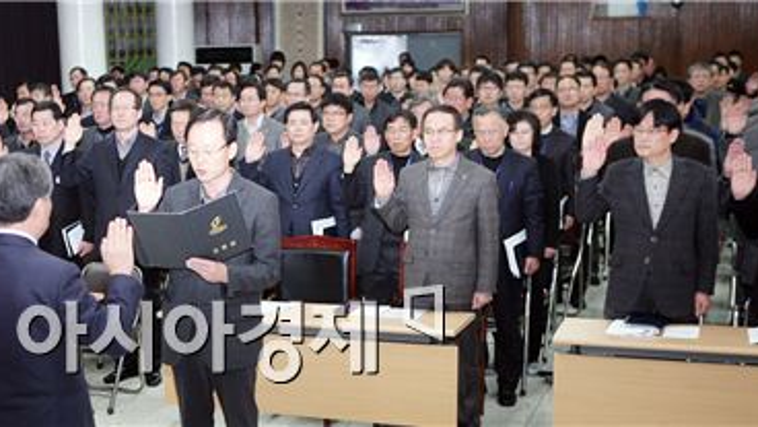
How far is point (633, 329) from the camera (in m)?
4.148
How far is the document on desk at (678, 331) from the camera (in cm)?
412.9
